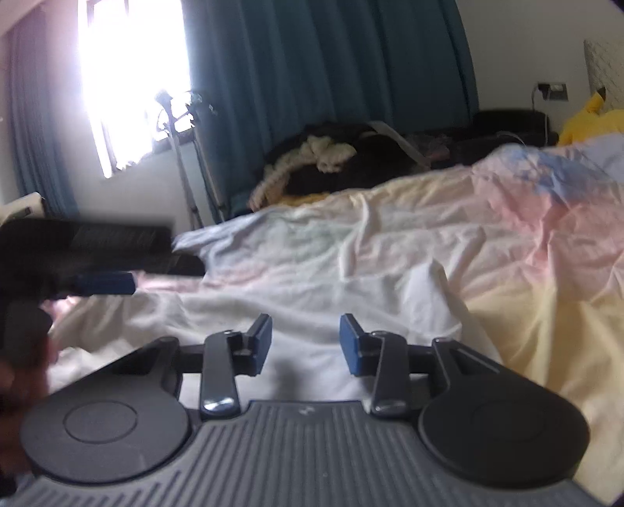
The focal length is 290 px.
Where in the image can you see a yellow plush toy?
(593, 117)

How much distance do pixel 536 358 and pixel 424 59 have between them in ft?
5.856

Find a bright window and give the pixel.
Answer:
(129, 78)

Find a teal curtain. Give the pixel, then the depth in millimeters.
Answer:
[312, 66], 1311 millimeters

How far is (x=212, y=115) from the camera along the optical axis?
1.091 m

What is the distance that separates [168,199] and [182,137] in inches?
16.44

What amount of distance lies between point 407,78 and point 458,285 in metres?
1.583

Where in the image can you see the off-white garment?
(312, 308)

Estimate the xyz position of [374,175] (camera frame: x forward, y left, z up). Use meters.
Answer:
(1.073, -0.266, 0.292)

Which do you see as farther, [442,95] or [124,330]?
[442,95]

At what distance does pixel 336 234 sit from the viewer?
0.407 m

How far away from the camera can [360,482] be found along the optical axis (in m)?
0.036

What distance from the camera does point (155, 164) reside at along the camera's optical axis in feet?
4.640

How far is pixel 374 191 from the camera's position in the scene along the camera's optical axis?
497mm

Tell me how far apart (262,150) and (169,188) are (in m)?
0.558

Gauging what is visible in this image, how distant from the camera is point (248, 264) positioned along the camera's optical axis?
377 millimetres

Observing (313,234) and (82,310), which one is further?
(313,234)

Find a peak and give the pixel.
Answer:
[439,273]

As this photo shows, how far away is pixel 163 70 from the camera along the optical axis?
51.12 inches

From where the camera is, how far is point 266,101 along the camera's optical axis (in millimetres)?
1363

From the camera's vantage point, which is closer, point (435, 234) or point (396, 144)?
point (435, 234)

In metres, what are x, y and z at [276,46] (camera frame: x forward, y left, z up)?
(1.231, 0.148, 1.065)
